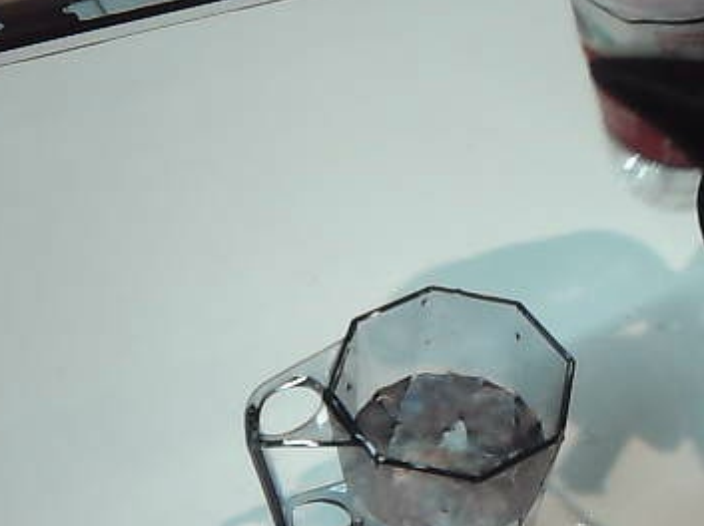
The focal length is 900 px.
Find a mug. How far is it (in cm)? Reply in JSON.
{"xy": [411, 469], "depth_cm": 27.7}
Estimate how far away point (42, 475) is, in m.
0.381
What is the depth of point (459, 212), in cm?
50.3
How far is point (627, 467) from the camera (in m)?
0.398
